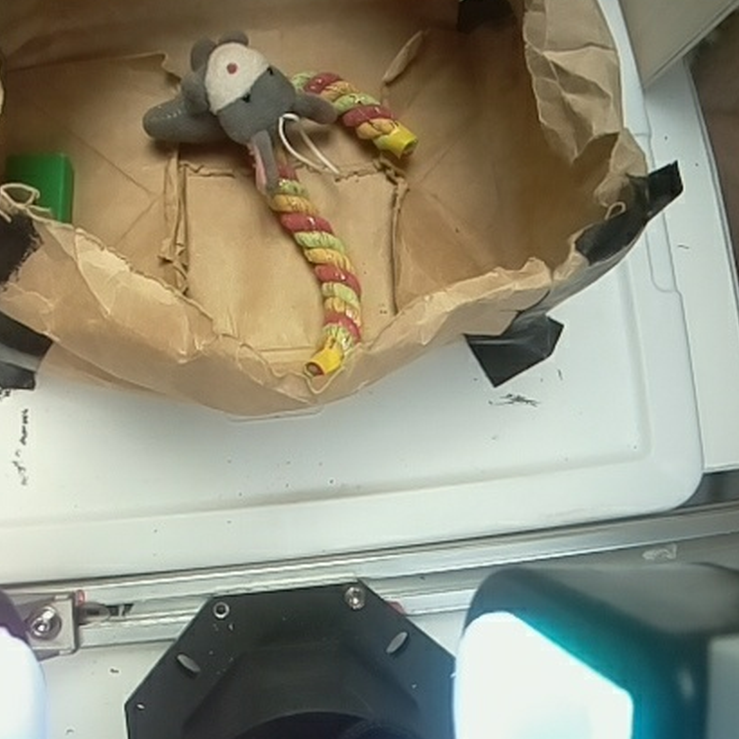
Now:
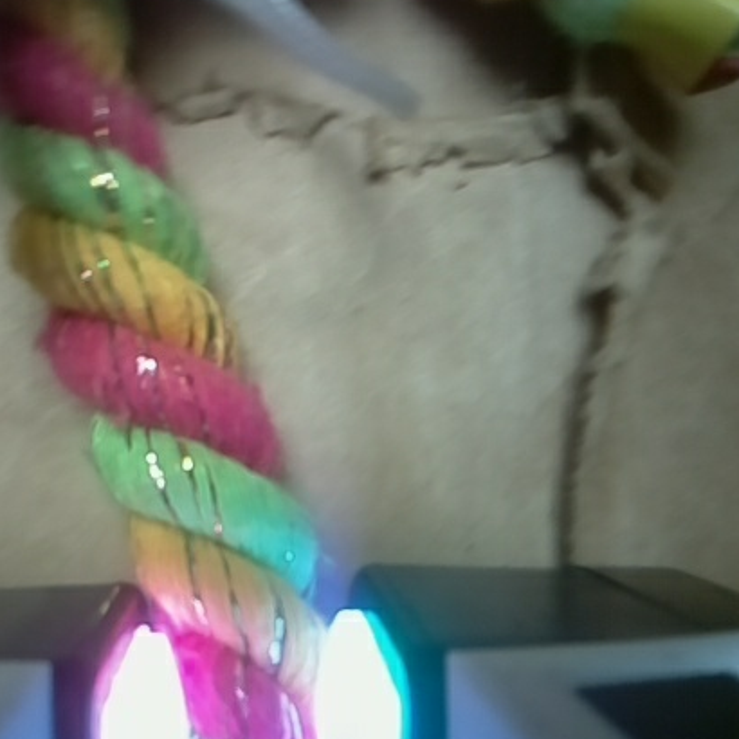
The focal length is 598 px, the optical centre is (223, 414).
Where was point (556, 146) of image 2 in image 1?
[379, 169]
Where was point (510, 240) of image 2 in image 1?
[369, 192]
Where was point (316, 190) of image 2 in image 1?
[323, 184]
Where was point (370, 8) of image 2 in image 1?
[334, 137]
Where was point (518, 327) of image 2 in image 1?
[371, 212]
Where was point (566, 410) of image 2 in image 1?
[383, 230]
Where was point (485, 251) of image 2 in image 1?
[363, 195]
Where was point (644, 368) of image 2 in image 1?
[401, 219]
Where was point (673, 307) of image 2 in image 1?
[408, 205]
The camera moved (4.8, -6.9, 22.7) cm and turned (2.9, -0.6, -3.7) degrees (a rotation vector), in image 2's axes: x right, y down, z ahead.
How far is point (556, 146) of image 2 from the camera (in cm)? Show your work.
In image 1: (379, 169)
Lens distortion: too large to triangulate
Depth ≈ 6.6 cm
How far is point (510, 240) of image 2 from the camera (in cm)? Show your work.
In image 1: (369, 192)
Lens distortion: small
Without the rotation = (369, 192) rotated by (-2.9, 0.6, 3.7) degrees = (386, 235)
Shift in x = 386 - 510 = -124 px
Pixels from centre = 386 - 223 = 163 px
Depth = (focal length · move right - pixels from centre · move ahead) / shift = (598 · 4.8 - 163 · 22.7) / (-124) = (2870.4 - 3700.1) / (-124) = -829.7 / (-124) = 6.7 cm
